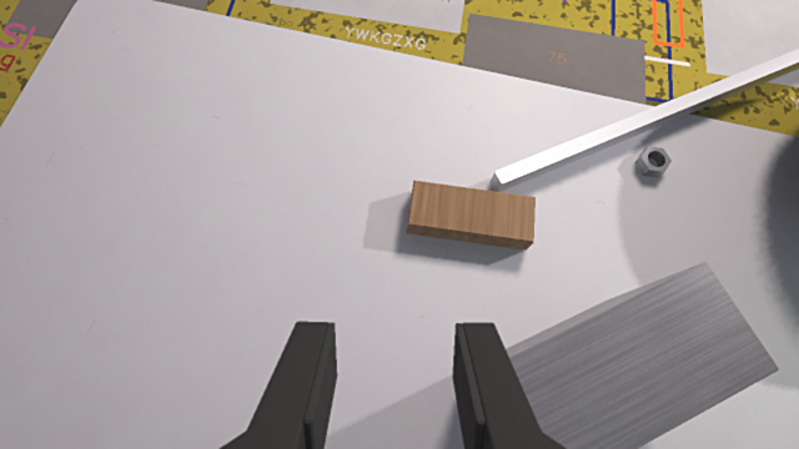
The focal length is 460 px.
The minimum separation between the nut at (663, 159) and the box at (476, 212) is 3 inches.
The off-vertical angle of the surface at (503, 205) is 90 degrees.
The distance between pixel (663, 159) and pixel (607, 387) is 7 inches.
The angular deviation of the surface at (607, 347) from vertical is 90 degrees.
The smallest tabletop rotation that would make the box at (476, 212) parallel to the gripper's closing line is 8 degrees.
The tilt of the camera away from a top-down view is 20 degrees.
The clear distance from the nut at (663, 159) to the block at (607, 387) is 3 inches.
